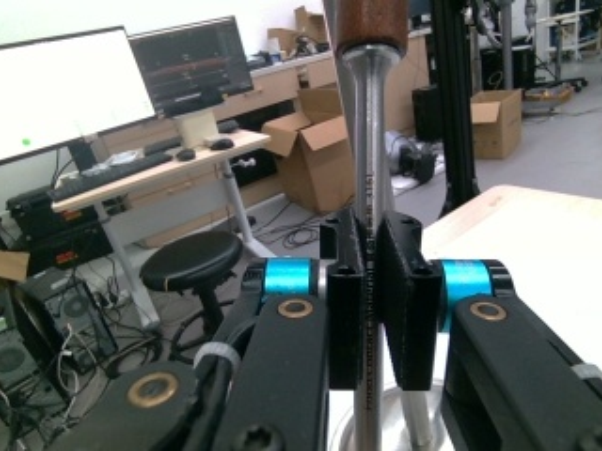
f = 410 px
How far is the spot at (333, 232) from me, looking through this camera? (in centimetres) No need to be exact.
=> Somewhere near 10 centimetres.
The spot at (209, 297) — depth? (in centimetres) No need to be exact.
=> Somewhere near 132 centimetres.
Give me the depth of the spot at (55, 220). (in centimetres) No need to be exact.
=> 253 centimetres.
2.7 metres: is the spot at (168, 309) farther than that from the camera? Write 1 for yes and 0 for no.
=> 0
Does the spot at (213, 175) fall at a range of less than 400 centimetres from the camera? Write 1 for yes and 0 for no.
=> 1
